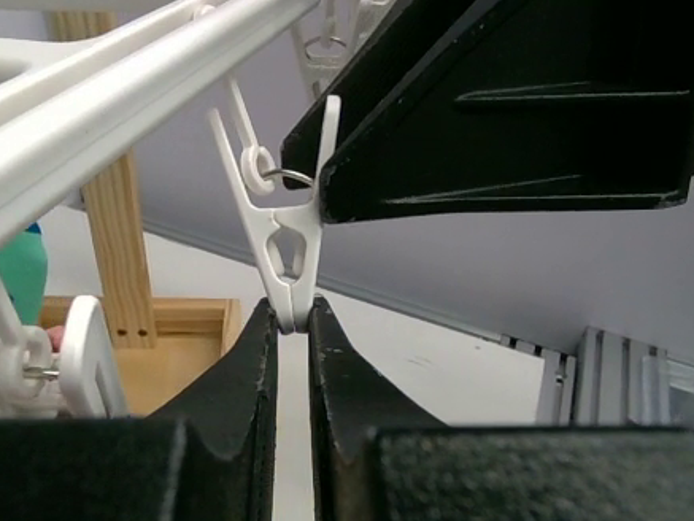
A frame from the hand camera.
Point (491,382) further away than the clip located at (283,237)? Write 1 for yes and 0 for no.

1

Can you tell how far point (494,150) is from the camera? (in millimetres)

The camera is 147 millimetres from point (494,150).

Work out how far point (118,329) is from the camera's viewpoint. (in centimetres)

65.5 centimetres or so.

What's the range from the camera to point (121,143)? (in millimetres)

I'd say 112 millimetres.

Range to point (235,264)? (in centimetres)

I'd estimate 80.8 centimetres.

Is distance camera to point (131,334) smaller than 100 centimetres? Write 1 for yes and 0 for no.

1

